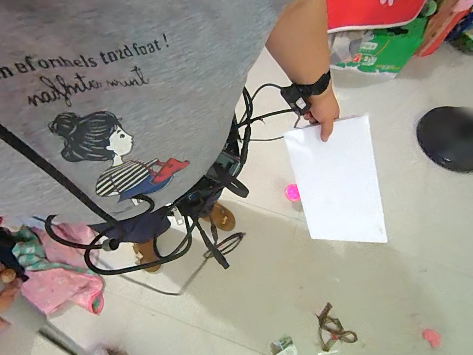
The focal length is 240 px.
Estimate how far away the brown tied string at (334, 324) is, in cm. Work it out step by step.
Edges: (325, 306), (356, 342)
Physical size ~ 21.0 cm
Size in the image = sqrt((356 - 325)**2 + (342 - 306)**2) = 48 px
Depth = focal length * physical size / size in the image = 240 * 21.0 / 48 = 105.0 cm
